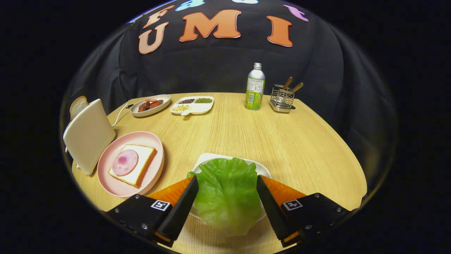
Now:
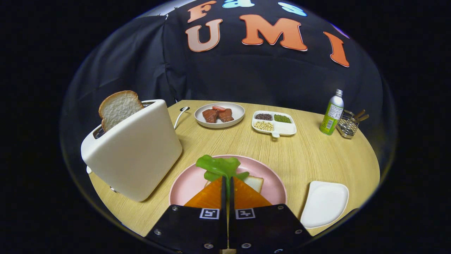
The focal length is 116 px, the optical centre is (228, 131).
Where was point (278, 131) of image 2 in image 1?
[191, 110]
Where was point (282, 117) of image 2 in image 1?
[204, 99]
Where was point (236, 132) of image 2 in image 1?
[158, 117]
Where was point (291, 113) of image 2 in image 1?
[220, 95]
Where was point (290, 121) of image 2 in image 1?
[210, 101]
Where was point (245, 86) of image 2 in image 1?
[182, 78]
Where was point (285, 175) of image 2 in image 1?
[181, 147]
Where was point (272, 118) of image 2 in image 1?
[193, 101]
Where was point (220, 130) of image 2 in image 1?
[146, 117]
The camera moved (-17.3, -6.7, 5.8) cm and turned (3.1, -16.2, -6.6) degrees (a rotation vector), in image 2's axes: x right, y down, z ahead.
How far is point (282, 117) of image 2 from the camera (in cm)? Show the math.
Match in image 1: (204, 99)
Lens distortion: too large to triangulate
Depth: about 44.5 cm
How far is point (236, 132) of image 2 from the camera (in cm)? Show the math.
Match in image 1: (158, 117)
Lens distortion: too large to triangulate
Depth: about 38.4 cm
